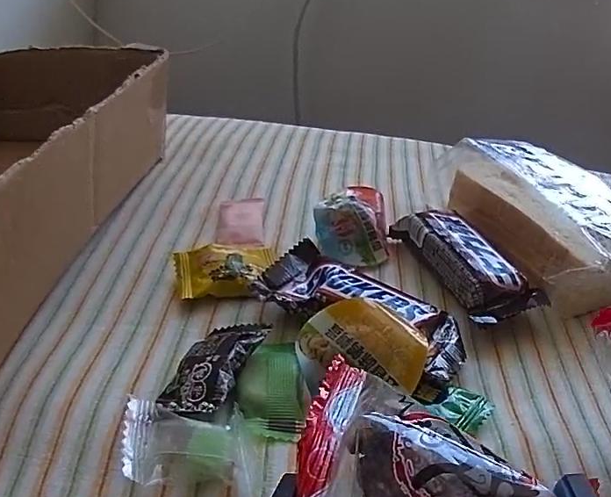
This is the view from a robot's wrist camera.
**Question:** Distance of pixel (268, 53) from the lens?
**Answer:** 27 inches

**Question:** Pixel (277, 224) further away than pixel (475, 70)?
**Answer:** no

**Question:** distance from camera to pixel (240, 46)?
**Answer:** 26 inches

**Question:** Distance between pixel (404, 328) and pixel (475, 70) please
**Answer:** 23 inches

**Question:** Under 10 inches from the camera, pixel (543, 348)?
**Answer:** yes

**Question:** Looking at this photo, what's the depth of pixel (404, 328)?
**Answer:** 7 inches

